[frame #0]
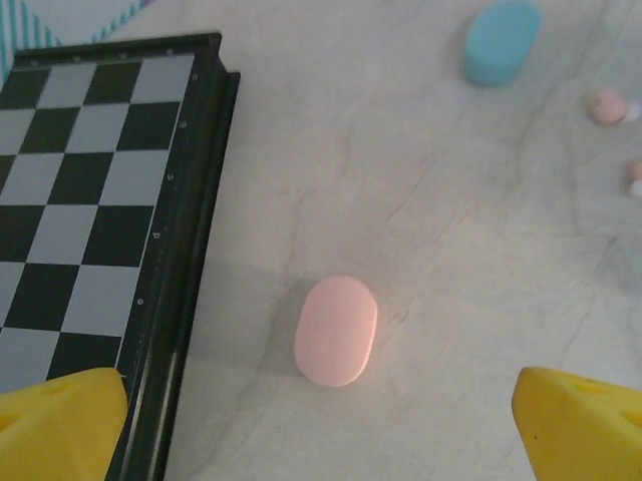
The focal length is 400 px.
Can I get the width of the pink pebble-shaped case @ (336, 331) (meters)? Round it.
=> 0.04 meters.
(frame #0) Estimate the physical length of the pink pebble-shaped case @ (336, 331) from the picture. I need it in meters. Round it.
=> 0.06 meters.
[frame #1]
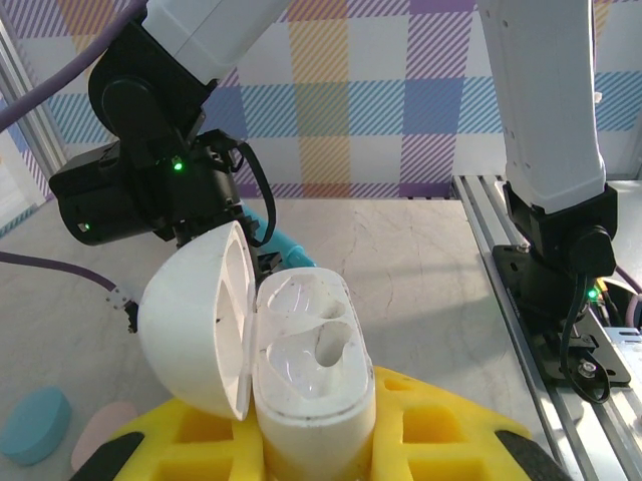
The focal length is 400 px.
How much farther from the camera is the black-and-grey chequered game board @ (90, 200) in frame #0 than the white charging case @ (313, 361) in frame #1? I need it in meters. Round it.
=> 0.18 meters.
